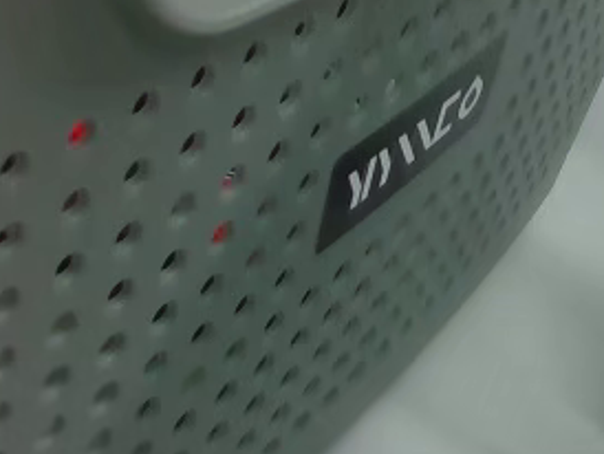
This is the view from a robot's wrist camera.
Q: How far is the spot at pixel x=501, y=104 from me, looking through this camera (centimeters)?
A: It's 27.2 centimeters away.
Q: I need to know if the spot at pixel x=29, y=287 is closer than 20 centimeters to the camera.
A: yes
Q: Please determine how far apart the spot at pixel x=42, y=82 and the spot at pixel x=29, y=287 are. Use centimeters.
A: About 3.1 centimeters apart.
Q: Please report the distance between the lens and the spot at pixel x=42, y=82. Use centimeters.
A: The depth is 14.4 centimeters.
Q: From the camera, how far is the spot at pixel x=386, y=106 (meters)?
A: It's roughly 0.218 meters from the lens.
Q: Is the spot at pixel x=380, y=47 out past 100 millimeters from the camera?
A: yes
